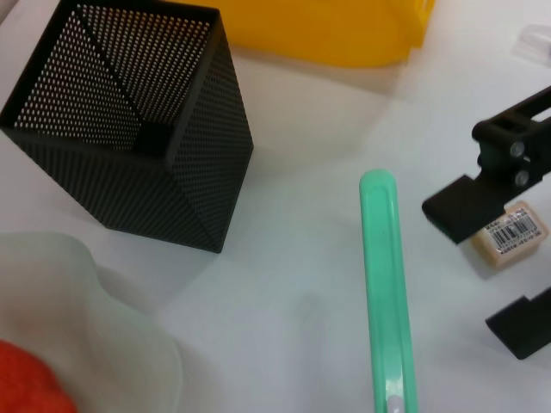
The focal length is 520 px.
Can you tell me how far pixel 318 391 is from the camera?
257 mm

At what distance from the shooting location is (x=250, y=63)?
338mm

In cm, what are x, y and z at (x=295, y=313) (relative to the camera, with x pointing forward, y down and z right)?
(27.3, 5.4, 1.4)

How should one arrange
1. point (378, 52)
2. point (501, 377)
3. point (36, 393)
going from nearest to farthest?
point (36, 393) → point (501, 377) → point (378, 52)

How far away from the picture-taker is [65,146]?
201 mm

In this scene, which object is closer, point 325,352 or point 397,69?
point 325,352

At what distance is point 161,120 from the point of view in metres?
0.314

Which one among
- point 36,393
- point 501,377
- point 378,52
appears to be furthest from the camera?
point 378,52

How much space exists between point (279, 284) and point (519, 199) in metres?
0.137

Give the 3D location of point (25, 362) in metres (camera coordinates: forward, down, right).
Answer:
(0.235, 0.068, -0.108)

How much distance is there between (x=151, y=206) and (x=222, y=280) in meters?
0.065

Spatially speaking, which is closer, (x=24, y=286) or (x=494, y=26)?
(x=24, y=286)

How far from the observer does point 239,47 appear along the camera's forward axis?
343 mm

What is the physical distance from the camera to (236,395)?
0.260 m

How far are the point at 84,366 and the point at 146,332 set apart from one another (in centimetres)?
5.9

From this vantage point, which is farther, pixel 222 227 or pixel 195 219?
pixel 222 227

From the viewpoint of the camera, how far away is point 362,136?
310 mm

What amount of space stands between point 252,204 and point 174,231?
51 mm

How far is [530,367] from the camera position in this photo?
25.2 centimetres

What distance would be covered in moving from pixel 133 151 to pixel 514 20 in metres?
0.250

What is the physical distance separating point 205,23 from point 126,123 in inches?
3.83

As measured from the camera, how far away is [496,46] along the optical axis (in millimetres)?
326

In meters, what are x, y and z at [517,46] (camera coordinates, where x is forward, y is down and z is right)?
(0.324, -0.100, 0.152)
